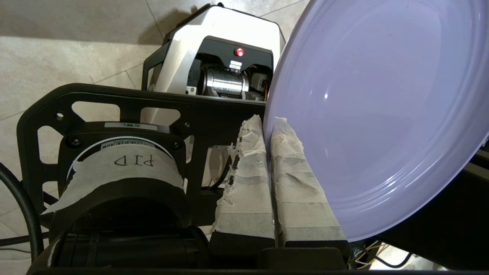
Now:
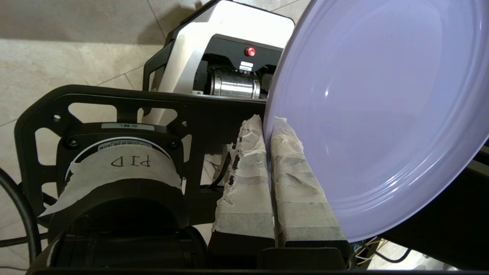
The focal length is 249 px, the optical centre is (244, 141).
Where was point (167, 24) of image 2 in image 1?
[165, 26]
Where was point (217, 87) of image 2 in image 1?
[209, 84]
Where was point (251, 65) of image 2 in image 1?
[240, 64]
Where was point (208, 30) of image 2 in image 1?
[201, 32]
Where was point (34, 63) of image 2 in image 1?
[44, 59]
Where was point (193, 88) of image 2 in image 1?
[187, 84]
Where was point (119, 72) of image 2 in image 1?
[120, 69]
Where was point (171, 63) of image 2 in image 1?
[168, 61]
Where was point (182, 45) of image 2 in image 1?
[177, 45]
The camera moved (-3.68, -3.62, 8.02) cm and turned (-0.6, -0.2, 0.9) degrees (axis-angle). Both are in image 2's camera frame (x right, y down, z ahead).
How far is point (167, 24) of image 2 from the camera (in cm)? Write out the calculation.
Same point in image 1: (165, 26)
Lens distortion: small
With the camera's turn undone = (165, 26) rotated by (0.6, 0.2, -0.9) degrees = (164, 24)
Parallax in x = 164 - 167 = -3 px, too small to triangulate
Depth by eye ≈ 84.4 cm
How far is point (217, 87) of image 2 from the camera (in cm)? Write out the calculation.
Same point in image 1: (209, 84)
Lens distortion: small
With the camera's turn undone = (209, 84) rotated by (0.6, 0.2, -0.9) degrees = (209, 82)
Parallax in x = 209 - 217 = -8 px, too small to triangulate
Depth by eye ≈ 77.8 cm
